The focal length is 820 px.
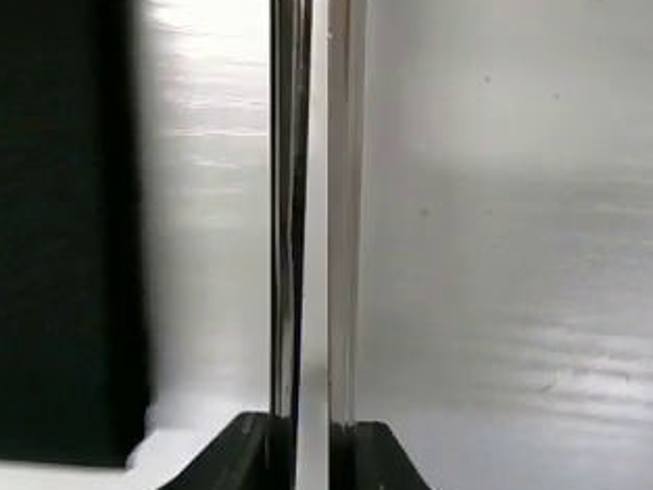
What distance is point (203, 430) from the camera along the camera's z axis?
6.64 inches

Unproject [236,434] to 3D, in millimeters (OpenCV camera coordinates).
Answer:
(-15, 31, 132)

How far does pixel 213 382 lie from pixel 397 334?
39 millimetres

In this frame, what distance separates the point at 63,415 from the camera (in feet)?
0.494

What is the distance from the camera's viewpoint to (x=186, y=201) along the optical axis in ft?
0.510

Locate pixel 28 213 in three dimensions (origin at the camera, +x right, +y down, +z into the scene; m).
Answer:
(-0.052, -0.005, 0.145)

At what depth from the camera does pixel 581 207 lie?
151 mm

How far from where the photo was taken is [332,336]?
16.1 centimetres

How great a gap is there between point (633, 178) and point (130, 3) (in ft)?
0.307

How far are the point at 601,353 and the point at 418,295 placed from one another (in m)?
0.038

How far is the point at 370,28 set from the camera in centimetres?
14.6

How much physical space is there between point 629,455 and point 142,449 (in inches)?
4.01

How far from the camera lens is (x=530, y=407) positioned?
0.534 ft

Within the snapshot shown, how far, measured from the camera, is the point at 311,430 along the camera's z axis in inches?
6.52

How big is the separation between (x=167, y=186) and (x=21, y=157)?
0.085 ft

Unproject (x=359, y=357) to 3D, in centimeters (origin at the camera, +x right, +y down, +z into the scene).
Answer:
(0.7, 2.3, 16.2)

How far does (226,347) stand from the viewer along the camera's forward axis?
0.163 metres

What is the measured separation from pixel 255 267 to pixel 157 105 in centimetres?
3.4
